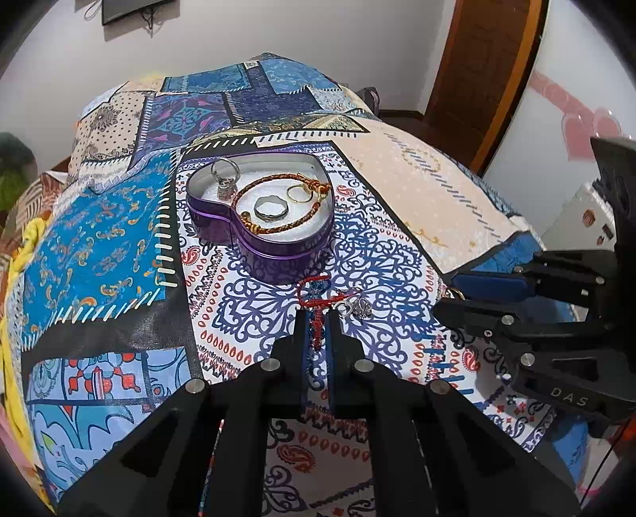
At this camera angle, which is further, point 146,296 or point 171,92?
point 171,92

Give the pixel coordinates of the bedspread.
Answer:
(99, 246)

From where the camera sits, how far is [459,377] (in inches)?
4.09

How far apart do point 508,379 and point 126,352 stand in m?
0.219

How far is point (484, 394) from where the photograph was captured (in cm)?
9.4

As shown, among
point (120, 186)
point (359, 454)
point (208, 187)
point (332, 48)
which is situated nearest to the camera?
point (359, 454)

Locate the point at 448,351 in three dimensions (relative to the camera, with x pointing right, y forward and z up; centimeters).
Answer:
(7.3, 11.5, -5.3)

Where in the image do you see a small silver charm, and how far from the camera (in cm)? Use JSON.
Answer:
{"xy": [359, 307], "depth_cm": 13.4}

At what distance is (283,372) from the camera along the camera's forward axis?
74 mm

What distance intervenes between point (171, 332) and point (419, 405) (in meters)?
0.130

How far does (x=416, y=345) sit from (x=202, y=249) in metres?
0.148

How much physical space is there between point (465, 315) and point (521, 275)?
0.160 feet

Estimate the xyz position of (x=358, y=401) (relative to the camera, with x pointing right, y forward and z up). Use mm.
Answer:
(12, 66, -45)

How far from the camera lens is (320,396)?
0.100 metres

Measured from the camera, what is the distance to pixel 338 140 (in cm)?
26.3

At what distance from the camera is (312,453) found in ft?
0.269

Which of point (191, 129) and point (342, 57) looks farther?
point (342, 57)

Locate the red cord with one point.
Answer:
[317, 302]

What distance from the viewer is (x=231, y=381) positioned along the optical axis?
2.74 inches

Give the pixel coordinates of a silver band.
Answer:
(270, 207)

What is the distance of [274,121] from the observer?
28.8 centimetres

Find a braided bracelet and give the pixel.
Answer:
(278, 229)
